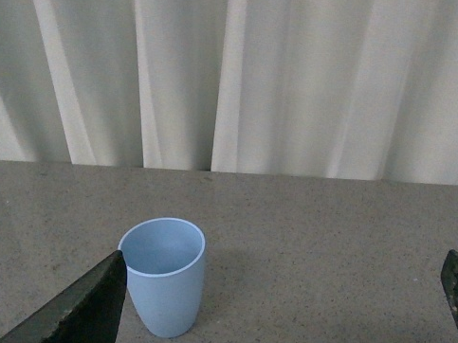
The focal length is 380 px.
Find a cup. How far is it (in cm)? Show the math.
Pixel: (164, 249)
Endpoints: (161, 218), (161, 336)
Apparent span = 336 - 218 = 118 px
True span ≈ 11.6 cm
Distance = focal length * true span / apparent span = 380 * 11.6 / 118 = 37.4 cm
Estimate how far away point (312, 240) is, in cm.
51.5
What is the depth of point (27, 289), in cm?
42.7
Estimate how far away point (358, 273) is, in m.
0.46
